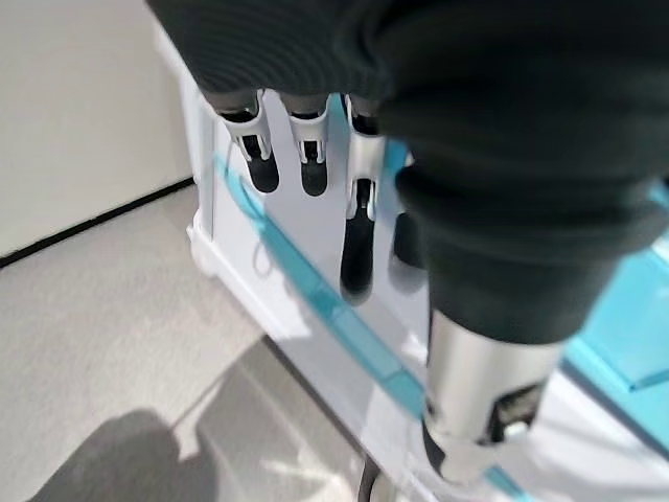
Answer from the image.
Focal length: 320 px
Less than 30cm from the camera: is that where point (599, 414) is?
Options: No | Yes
Yes
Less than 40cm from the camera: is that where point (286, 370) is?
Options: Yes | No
No
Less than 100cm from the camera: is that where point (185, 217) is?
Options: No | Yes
Yes
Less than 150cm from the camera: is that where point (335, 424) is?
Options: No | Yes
Yes
